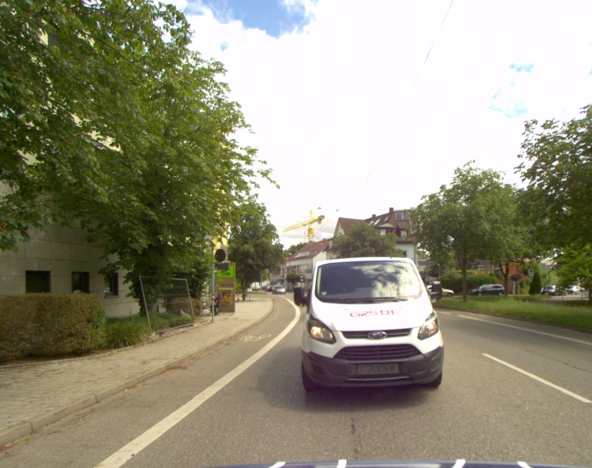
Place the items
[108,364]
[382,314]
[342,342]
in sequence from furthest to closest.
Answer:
[108,364]
[382,314]
[342,342]

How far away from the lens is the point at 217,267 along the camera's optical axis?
17742 millimetres

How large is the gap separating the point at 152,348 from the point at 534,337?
36.8ft

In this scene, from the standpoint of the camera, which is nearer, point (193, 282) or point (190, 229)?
point (190, 229)

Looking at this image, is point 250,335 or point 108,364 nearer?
point 108,364

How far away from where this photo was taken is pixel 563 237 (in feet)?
44.1

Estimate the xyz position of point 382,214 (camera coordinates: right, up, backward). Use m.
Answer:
(14.69, 3.21, -57.58)

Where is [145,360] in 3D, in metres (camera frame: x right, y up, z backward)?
(-3.53, -3.06, -8.61)

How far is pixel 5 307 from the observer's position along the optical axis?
7.78 m

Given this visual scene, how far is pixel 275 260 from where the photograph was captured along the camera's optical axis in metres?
35.0

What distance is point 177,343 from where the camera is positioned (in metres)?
11.0

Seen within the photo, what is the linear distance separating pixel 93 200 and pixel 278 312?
1630cm

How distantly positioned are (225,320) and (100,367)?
992 centimetres

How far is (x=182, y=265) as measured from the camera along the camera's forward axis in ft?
38.2

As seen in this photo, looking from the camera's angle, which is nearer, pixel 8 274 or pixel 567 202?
pixel 8 274

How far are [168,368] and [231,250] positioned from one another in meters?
31.6

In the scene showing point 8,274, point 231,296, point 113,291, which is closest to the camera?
point 8,274

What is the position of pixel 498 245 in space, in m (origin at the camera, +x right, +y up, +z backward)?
(11.57, -0.57, -18.56)

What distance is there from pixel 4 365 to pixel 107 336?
2334mm

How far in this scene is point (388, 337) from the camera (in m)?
4.05

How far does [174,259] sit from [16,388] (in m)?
6.96

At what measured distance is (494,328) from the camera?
37.4ft

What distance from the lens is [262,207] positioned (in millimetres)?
36436
